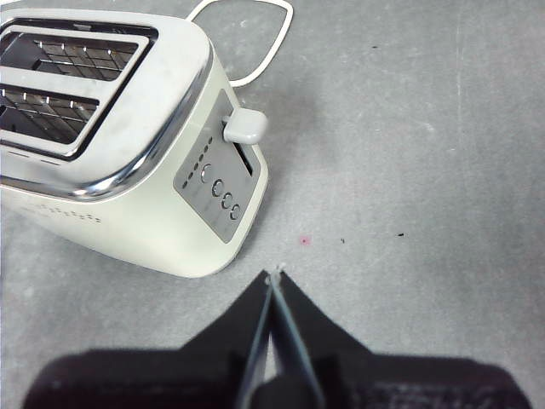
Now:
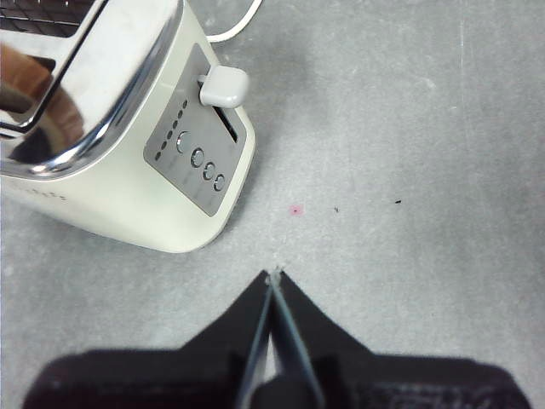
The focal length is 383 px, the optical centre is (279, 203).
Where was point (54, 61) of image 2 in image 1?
[97, 101]
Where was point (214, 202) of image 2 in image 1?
[229, 230]
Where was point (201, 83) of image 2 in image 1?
[225, 123]
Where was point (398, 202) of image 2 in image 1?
[401, 235]
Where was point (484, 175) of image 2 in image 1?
[481, 212]
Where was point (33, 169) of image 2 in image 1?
[75, 192]
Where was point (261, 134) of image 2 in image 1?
[273, 169]
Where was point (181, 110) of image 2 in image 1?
[207, 145]
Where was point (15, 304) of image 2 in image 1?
[33, 325]
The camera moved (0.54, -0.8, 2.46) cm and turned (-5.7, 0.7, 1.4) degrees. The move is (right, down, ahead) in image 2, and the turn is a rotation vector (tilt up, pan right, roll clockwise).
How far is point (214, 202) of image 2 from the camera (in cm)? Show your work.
In image 1: (229, 230)
Lens distortion: small
With the camera's turn undone = (229, 230) rotated by (5.7, -0.7, -1.4) degrees = (225, 193)
Disparity in x = 225 - 214 = 11 px
Pixels from centre = 225 - 279 = -54 px
Depth = (focal length × move right - pixels from centre × move ahead) / disparity = (383 × 0.54 - (-54) × 2.46) / 11 = (206.82 - (-132.84)) / 11 = 339.66 / 11 = 30.9 cm
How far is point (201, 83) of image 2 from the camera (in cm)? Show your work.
In image 1: (225, 123)
Lens distortion: small
With the camera's turn undone = (225, 123) rotated by (5.7, -0.7, -1.4) degrees = (216, 84)
Disparity in x = 216 - 201 = 15 px
Pixels from centre = 216 - 279 = -63 px
Depth = (focal length × move right - pixels from centre × move ahead) / disparity = (383 × 0.54 - (-63) × 2.46) / 15 = (206.82 - (-154.98)) / 15 = 361.8 / 15 = 24.1 cm
